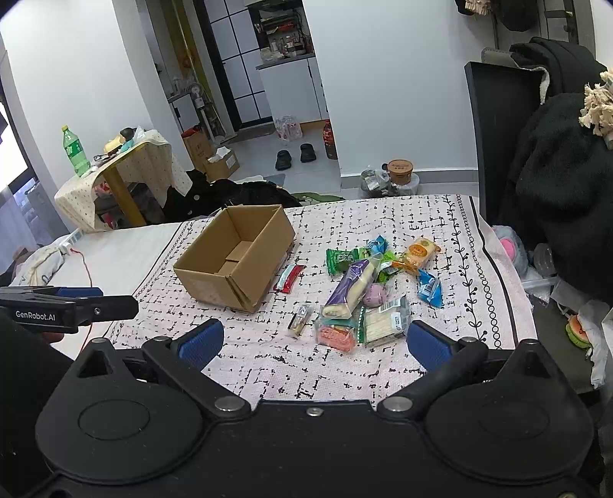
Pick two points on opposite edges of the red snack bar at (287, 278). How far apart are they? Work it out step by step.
Physical size ≈ 6.4 cm
Opposite edges: (280, 292), (297, 264)
Apparent size = √((297 − 280)² + (292 − 264)²) = 33 px
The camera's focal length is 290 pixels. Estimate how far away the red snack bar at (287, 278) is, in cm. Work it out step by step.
Depth = focal length × physical size ÷ apparent size = 290 × 6.4 ÷ 33 = 56.2 cm
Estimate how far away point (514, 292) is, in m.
0.360
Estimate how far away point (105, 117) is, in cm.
145.2
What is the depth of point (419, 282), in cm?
45.3
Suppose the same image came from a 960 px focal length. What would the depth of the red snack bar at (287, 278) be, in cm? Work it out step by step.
Depth = focal length × physical size ÷ apparent size = 960 × 6.4 ÷ 33 = 186.2 cm
